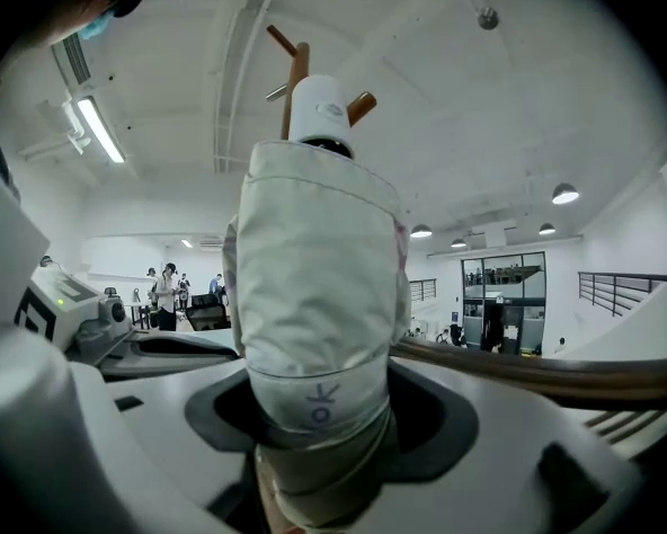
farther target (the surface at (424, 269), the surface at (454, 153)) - The surface at (424, 269)
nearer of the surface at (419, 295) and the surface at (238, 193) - The surface at (238, 193)
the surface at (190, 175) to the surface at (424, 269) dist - 8.6 m
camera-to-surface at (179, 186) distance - 2.7 m
